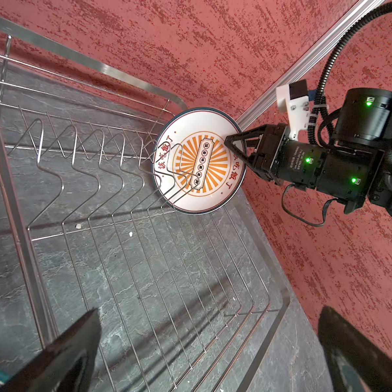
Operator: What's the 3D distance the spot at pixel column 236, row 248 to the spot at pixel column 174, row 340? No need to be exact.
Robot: Approximately 26 cm
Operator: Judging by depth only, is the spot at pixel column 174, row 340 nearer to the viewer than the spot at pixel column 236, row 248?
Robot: Yep
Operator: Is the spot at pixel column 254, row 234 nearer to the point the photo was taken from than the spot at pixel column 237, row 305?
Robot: Nope
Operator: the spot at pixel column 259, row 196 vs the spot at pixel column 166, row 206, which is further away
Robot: The spot at pixel column 259, row 196
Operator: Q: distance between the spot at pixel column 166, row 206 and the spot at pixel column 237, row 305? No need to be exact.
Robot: Approximately 23 cm
